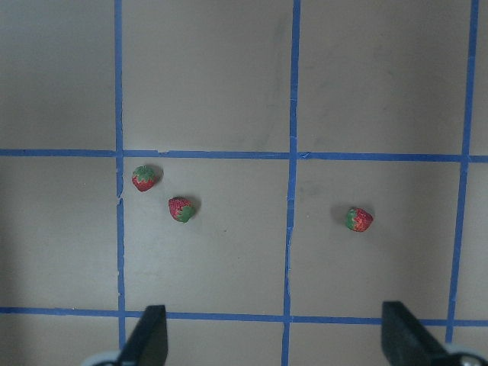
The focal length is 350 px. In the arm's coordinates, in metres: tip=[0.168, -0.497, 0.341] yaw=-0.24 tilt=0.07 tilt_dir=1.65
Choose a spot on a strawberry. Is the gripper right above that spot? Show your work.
Strawberry: at (181, 210)
Spot straight below the gripper: (261, 215)
Error right in the image ≈ -0.106 m
Error up in the image ≈ 0.014 m
Image right, in the arm's axes = (cos(yaw), sin(yaw)) = (cos(-0.24), sin(-0.24)) = (0.971, -0.238)
Image up, in the arm's axes = (-sin(yaw), cos(yaw)) = (0.238, 0.971)
Move = error right · image right + error up · image up = -0.106 · (0.971, -0.238) + 0.014 · (0.238, 0.971) = (-0.100, 0.039) m
Goal = tip + move = (0.168, -0.497) + (-0.100, 0.039) = (0.068, -0.458) m
Length of the move = √((-0.100)² + 0.039²) = 0.107 m
Lined up (within 0.02 m)? 0.107 ≥ 0.02, so no
